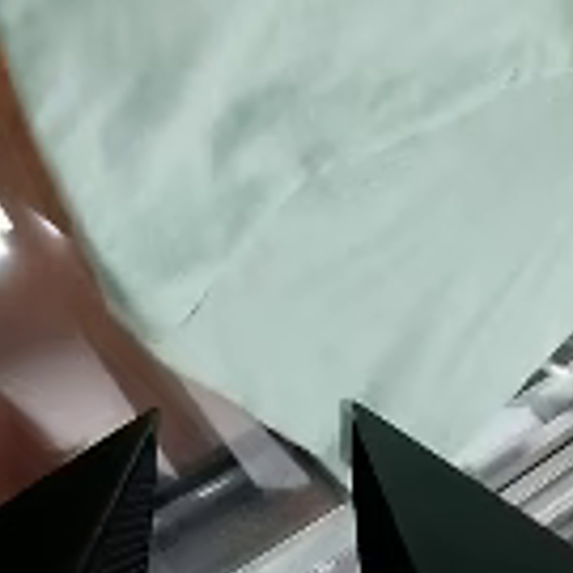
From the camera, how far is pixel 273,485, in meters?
Looks like 0.314 meters.

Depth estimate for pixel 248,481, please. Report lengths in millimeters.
Somewhere near 302 millimeters.

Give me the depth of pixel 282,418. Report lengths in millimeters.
Close to 300 millimeters.

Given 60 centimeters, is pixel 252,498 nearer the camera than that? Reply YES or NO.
YES

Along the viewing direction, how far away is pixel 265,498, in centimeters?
Depth: 31.5 centimeters.

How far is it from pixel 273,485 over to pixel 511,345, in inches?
~4.6 inches

